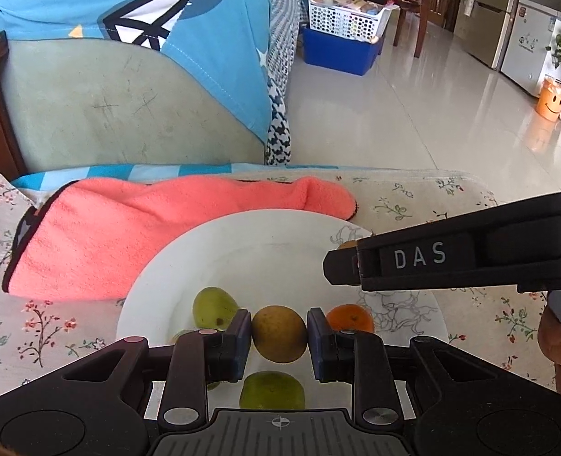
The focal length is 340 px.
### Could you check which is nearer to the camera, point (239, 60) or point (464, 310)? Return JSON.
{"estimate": "point (464, 310)"}

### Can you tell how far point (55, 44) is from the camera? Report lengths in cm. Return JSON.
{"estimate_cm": 25.2}

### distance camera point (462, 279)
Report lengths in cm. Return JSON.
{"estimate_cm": 7.8}

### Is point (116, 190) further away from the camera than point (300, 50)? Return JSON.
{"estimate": false}

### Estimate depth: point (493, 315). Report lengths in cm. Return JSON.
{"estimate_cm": 22.0}

